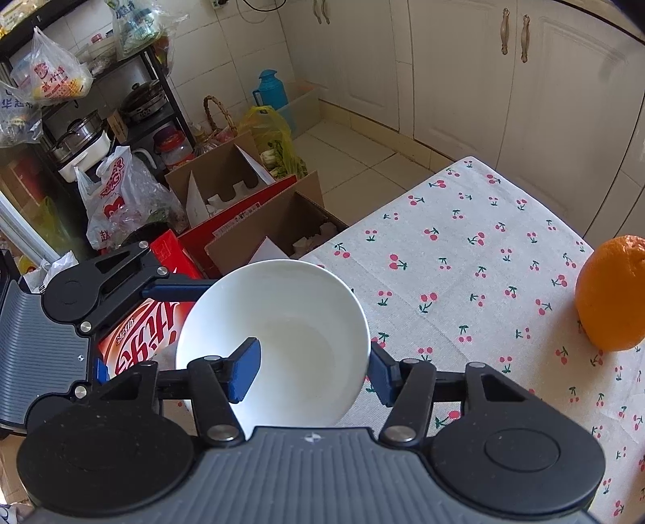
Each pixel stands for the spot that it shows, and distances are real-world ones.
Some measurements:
As the crow flies, the spot at pixel [514, 250] to the spot at pixel [65, 299] is 33.3cm.
As the crow flies, the spot at pixel [389, 33] to the spot at pixel [209, 75] is 88.8cm.
As the crow flies, the spot at pixel [522, 241] to the spot at pixel [248, 315] is 23.4cm.
The range from the camera to the spot at pixel [389, 33] is 76.2cm.
Along the camera's viewing axis, the spot at pixel [294, 322] is 17.0cm out.
The camera is separated from the spot at pixel [514, 250] by 21.5cm.
The spot at pixel [65, 299] lies at roughly 13.6cm from the camera.
The camera sees the spot at pixel [209, 75] at a depth of 117.3cm.
